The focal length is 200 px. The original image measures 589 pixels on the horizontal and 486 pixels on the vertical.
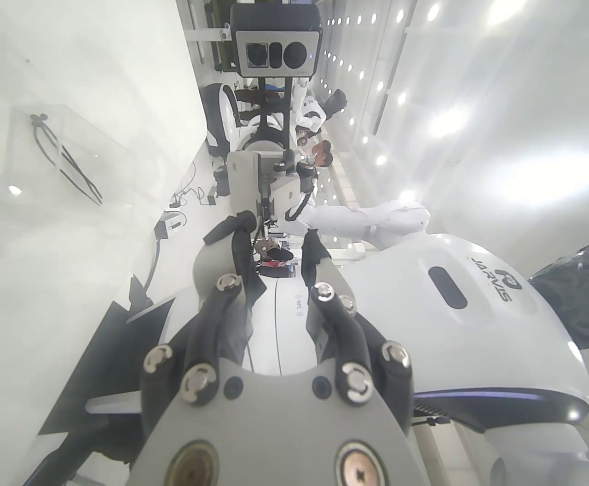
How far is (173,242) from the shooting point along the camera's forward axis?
66.64 inches

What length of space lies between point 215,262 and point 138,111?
1.250ft

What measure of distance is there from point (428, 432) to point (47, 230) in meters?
4.79

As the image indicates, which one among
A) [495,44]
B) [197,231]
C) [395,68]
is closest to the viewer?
[197,231]

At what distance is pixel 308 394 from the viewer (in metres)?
0.05

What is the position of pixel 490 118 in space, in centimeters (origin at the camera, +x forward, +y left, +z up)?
(314.7, -317.4, 187.3)

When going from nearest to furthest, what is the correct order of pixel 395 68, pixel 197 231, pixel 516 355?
pixel 516 355 → pixel 197 231 → pixel 395 68

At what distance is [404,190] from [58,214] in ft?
18.10

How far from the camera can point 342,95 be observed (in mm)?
2080

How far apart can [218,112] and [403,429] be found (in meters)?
2.49

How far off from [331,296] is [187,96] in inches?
25.02

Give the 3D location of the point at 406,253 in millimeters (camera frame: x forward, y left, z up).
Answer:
(370, -222, -23)

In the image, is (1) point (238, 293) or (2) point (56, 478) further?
(2) point (56, 478)

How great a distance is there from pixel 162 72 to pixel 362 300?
22.88 inches

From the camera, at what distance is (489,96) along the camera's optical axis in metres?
3.12

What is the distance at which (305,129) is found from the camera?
2.06 meters

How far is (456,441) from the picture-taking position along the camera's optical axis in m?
3.08

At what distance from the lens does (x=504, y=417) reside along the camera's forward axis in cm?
25.7

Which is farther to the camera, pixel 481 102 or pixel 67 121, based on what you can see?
pixel 481 102

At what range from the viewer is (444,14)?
3.52 m

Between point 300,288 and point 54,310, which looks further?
point 300,288

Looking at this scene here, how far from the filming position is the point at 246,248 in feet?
0.40

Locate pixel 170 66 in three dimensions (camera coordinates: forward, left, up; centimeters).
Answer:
(44.1, 24.3, 37.6)
